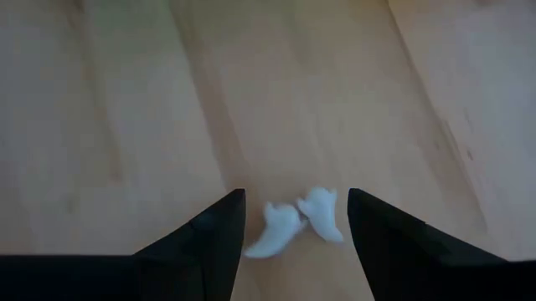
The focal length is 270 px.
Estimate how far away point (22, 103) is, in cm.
13.3
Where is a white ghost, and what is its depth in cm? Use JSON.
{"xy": [316, 207], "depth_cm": 14.2}
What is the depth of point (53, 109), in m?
0.135
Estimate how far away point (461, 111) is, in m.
0.175
